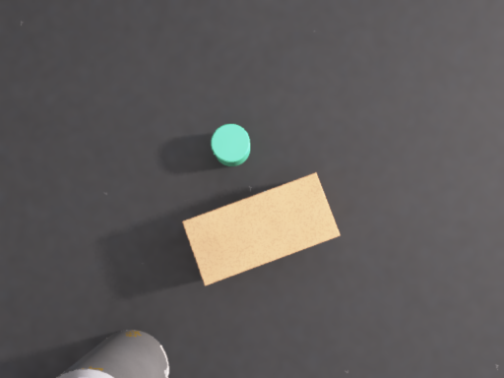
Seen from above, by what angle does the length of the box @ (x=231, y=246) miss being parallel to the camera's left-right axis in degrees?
20
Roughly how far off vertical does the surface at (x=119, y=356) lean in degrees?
0
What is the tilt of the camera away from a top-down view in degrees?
5
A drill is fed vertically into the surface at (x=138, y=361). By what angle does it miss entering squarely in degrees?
90
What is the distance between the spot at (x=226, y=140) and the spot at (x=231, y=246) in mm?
98
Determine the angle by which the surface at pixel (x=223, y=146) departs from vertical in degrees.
90
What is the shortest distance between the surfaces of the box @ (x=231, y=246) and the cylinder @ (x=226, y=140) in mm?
36
